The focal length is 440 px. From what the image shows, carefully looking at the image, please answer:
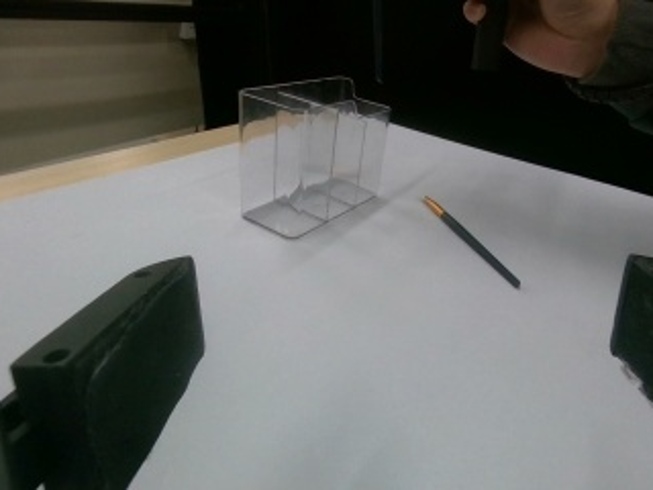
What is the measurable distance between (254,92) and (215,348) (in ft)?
0.617

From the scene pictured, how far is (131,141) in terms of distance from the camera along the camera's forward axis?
5.451 ft

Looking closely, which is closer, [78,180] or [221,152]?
[78,180]

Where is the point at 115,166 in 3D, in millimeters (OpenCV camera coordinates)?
(-218, -82, 477)

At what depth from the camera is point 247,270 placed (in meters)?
0.307

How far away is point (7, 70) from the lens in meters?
1.288

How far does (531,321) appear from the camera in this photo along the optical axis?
0.920 feet

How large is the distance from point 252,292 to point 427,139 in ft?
1.337

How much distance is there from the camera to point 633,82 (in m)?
0.324

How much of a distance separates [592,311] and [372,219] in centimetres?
18.5

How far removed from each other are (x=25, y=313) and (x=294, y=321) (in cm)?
14.6

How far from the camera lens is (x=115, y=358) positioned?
68 mm

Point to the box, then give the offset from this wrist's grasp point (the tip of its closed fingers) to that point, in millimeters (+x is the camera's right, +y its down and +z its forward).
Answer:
[315, 154], offset (-26, -73, 210)

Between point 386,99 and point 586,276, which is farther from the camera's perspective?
point 386,99

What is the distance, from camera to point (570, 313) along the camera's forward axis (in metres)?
0.290

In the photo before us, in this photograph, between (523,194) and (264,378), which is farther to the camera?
(523,194)

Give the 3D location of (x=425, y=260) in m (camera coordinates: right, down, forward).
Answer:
(0.076, 0.012, 0.335)

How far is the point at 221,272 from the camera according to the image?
301 millimetres
